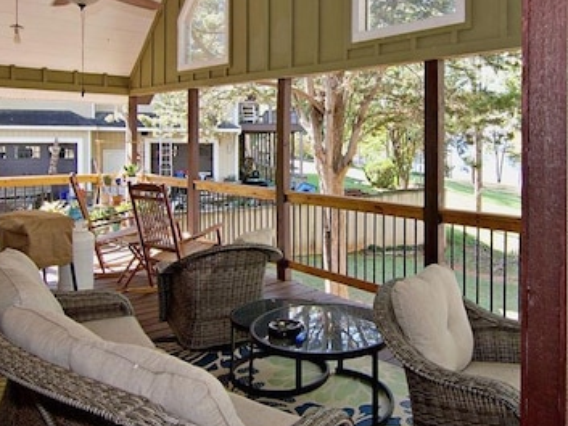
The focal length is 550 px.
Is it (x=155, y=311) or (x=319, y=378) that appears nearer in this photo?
(x=319, y=378)

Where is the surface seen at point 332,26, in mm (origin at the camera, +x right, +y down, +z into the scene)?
(475, -1830, 5223)

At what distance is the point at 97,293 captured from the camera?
139 inches

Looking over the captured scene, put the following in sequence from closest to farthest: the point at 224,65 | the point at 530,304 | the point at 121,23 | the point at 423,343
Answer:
the point at 530,304 → the point at 423,343 → the point at 224,65 → the point at 121,23

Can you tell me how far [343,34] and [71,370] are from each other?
4.11 m

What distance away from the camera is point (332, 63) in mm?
5249

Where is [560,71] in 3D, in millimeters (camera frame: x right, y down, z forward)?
(690, -352, 1256)

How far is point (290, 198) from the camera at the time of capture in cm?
611

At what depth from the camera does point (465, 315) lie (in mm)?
2715

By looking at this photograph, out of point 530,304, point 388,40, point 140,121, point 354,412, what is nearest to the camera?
point 530,304

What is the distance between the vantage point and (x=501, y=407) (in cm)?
208

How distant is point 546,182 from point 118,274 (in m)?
6.01

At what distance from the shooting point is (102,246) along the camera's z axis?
6647 mm

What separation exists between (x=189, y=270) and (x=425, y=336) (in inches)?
77.8

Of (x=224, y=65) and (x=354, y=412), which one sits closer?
(x=354, y=412)

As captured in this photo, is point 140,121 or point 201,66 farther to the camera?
point 140,121

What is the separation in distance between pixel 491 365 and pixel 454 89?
7.96 m

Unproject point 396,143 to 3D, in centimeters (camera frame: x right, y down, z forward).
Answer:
(264, -162, 1248)

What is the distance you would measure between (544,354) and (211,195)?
8.16 metres

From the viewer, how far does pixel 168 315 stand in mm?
4342

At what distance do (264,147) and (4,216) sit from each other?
41.1 ft

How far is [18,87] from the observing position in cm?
847

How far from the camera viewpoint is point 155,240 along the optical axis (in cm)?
587
